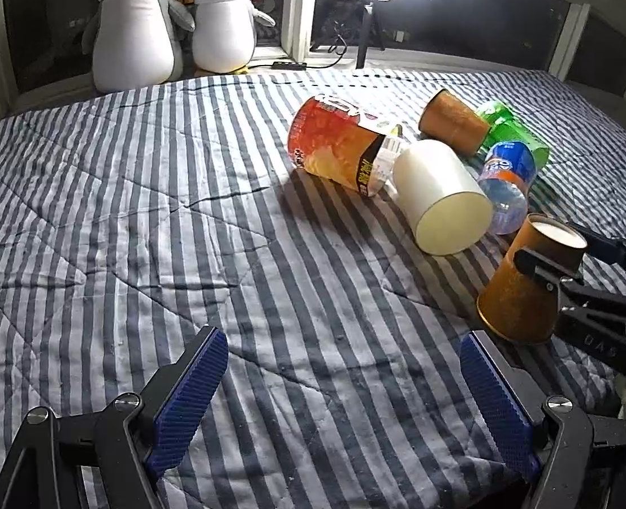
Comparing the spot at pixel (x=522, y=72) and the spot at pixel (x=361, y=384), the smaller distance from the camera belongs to the spot at pixel (x=361, y=384).
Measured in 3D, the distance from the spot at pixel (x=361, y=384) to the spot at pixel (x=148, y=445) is 17.5 cm.
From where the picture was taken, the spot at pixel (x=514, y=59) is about 83.9 cm away.
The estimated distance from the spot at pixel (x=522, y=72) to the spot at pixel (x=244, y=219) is 80.6 cm.
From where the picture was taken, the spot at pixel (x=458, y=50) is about 78.5 cm away.
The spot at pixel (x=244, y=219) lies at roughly 32.4 cm from the camera.
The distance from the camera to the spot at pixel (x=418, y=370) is 23.2 cm.
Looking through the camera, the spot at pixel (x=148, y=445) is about 7.0 cm away.
